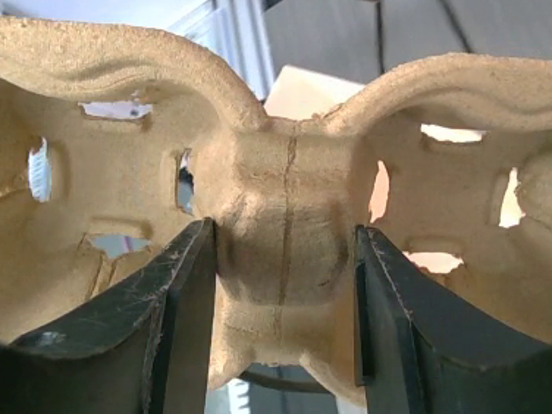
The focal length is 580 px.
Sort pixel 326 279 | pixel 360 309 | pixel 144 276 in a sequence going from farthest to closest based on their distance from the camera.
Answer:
1. pixel 326 279
2. pixel 360 309
3. pixel 144 276

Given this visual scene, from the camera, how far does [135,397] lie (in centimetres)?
6.9

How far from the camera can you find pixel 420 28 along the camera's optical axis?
600 mm

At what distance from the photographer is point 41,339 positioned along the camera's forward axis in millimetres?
74

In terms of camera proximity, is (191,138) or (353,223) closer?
(353,223)

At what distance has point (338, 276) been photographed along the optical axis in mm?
149

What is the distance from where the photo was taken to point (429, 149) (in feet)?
0.573

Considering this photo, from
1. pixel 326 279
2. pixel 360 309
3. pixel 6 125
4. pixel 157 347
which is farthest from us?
pixel 6 125

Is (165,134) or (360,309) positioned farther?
(165,134)

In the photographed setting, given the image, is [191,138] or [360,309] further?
[191,138]

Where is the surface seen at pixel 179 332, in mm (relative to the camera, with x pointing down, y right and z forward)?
(20, -15, 93)

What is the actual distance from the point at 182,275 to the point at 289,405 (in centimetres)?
51.6

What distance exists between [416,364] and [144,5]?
0.821 metres

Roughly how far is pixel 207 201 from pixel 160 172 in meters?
0.032

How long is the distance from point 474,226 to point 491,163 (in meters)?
0.023

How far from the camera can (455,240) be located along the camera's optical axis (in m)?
0.191

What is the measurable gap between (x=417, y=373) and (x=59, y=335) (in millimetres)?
46

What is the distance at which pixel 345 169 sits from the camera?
13.8 cm

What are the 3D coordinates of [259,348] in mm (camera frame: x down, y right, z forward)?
(38, -4, 157)

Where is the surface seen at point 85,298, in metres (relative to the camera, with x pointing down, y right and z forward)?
(0.028, -0.059, 0.184)

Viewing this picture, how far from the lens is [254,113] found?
134mm

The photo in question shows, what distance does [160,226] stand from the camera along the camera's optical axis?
0.630 feet
